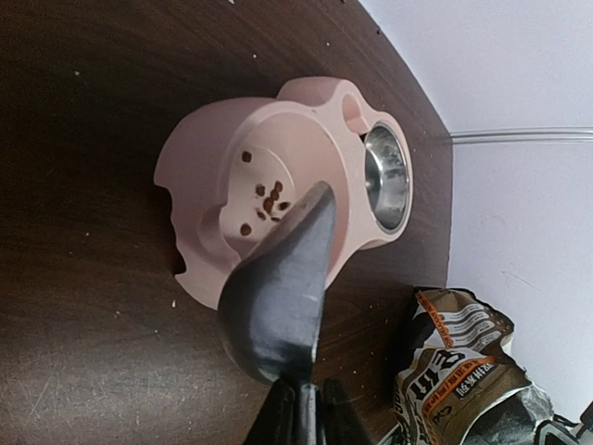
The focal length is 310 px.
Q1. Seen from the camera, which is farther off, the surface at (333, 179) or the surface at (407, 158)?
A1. the surface at (407, 158)

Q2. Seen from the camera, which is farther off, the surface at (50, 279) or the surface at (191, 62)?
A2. the surface at (191, 62)

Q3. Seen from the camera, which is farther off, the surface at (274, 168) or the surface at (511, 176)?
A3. the surface at (511, 176)

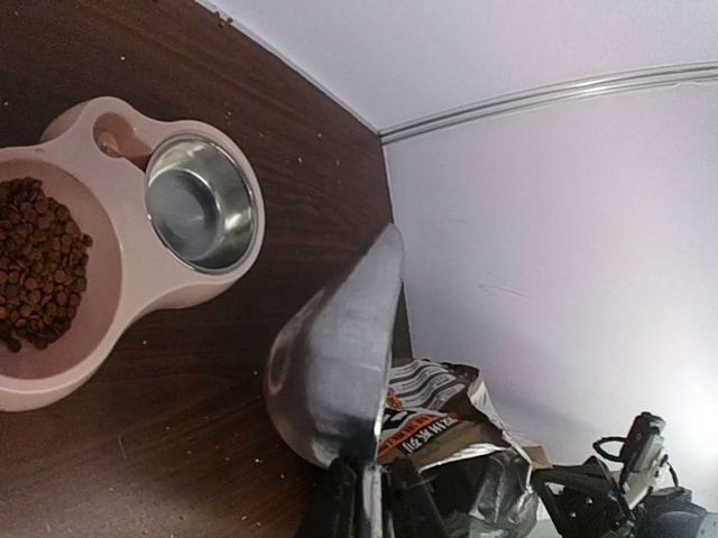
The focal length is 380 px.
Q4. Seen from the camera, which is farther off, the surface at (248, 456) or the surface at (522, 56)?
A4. the surface at (522, 56)

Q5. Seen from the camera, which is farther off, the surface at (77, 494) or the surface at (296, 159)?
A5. the surface at (296, 159)

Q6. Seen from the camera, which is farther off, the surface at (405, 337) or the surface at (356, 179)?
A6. the surface at (405, 337)

